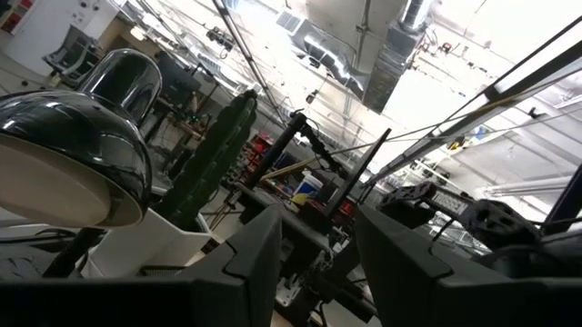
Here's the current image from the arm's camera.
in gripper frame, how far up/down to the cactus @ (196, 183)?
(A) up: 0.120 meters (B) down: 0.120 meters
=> B
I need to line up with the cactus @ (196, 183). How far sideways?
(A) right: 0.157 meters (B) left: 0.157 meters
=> B
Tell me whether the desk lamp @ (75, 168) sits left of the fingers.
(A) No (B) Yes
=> B
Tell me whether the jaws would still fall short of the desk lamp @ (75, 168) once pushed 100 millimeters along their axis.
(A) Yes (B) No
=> B
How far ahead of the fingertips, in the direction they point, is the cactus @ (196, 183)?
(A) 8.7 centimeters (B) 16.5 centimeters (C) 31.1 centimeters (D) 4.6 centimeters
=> C
